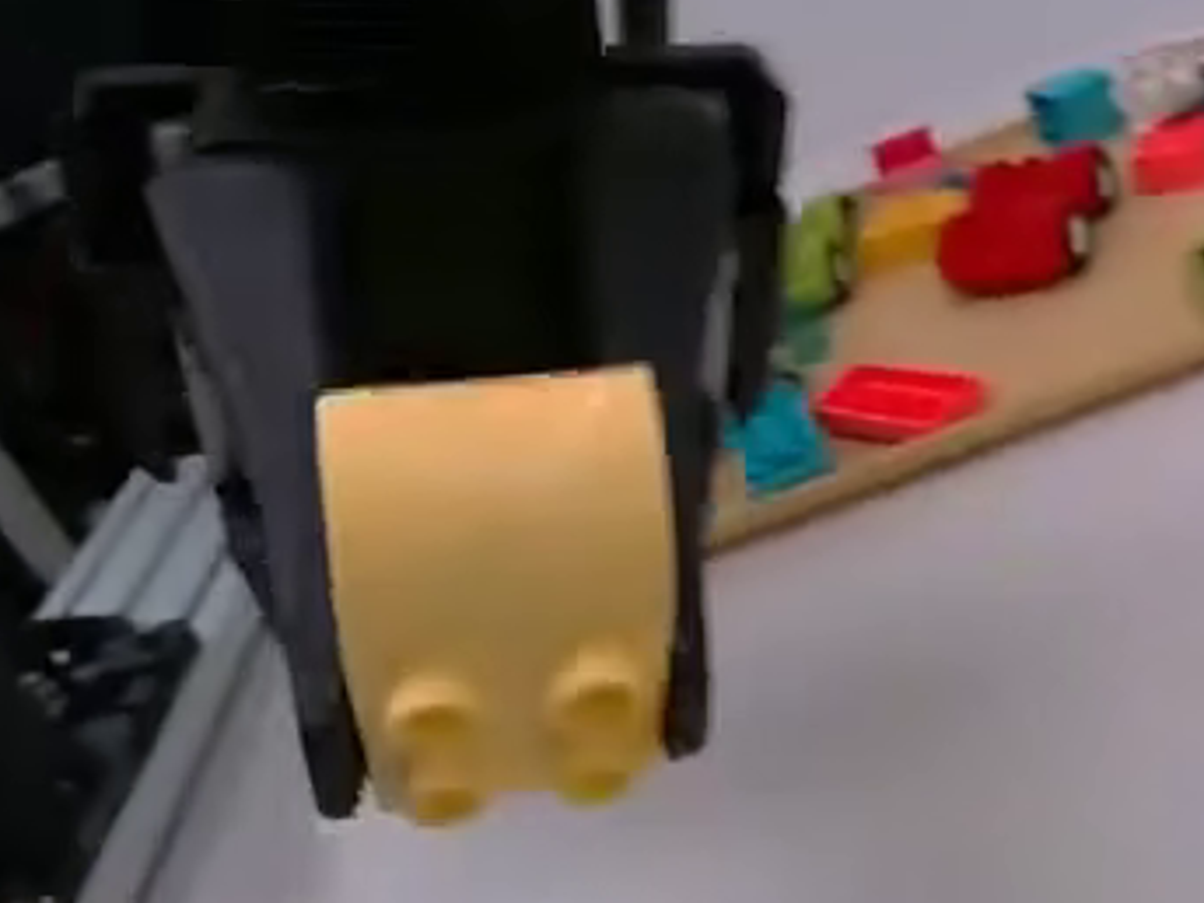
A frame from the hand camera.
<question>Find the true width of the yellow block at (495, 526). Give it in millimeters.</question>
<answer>30</answer>
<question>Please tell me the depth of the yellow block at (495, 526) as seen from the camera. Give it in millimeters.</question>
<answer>122</answer>
